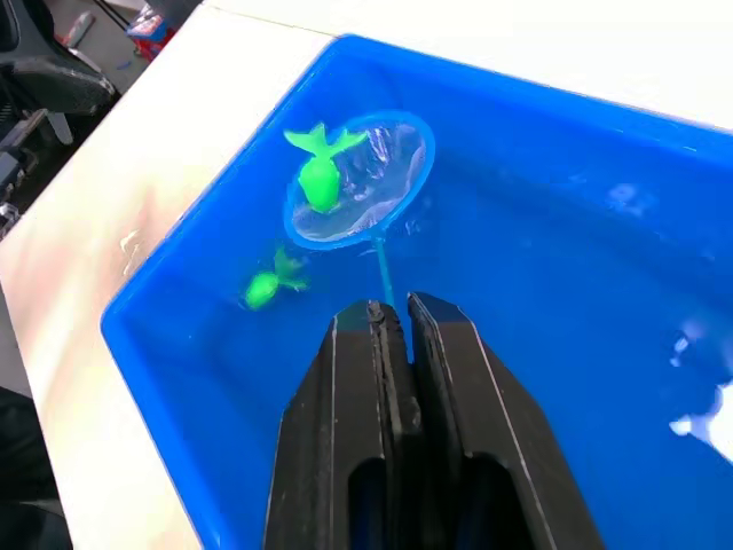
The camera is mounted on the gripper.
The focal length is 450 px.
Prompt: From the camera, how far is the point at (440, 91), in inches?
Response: About 7.8 in.

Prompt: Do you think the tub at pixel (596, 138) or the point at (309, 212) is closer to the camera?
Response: The tub at pixel (596, 138) is in front.

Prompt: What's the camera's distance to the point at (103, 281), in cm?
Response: Looks like 39.3 cm.

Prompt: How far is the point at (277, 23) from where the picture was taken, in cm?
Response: Roughly 44.6 cm from the viewpoint.

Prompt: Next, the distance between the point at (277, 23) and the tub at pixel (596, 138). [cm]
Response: Just about 39.3 cm.

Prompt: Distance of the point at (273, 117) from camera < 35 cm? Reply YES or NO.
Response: YES

